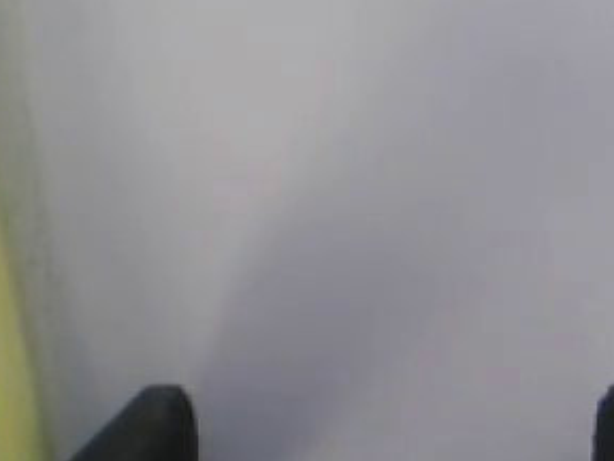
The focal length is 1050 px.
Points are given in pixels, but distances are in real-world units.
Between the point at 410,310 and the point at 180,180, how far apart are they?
0.035 m

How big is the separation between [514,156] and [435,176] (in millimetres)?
11

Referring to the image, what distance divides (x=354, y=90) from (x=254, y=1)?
0.019 meters

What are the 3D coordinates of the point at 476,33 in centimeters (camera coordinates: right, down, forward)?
(2.3, -2.6, 13.9)

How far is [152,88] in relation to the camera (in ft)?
0.463

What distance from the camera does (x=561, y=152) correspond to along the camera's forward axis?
0.136 meters

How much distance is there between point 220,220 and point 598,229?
49 millimetres

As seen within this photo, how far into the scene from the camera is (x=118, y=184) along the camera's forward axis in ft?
0.458

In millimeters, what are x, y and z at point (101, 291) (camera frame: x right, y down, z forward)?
(-26, 8, 138)

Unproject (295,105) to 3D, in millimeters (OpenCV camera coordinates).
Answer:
(-2, -17, 139)

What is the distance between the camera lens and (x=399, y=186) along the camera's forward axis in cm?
13.7

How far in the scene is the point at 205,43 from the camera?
141 mm

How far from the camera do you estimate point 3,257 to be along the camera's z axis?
5.09 inches

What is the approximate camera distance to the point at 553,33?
5.42 inches

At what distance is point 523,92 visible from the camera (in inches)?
5.39

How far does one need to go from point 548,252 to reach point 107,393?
0.193ft

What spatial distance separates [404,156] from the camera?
0.137m

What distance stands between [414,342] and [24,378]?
1.86 inches
